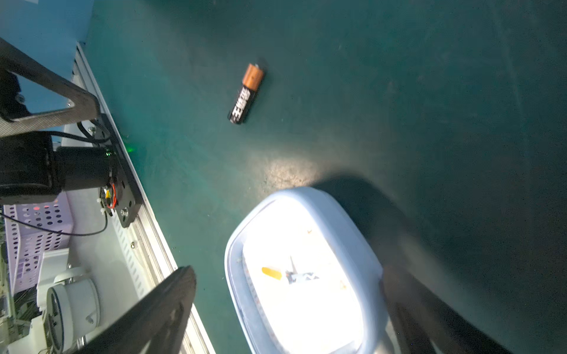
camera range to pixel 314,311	126 mm
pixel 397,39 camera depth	119 mm
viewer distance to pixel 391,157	122 mm
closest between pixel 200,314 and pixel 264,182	pixel 264,182
